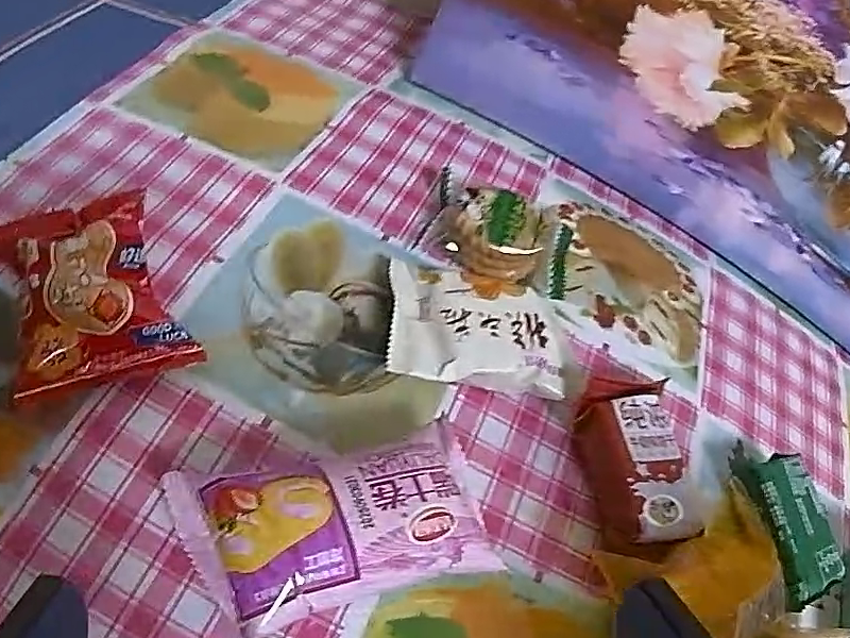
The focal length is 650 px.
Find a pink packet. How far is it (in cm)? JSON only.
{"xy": [310, 534], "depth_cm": 19.3}
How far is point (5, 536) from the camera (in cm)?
20.4
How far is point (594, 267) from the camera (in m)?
0.338
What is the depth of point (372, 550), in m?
0.195
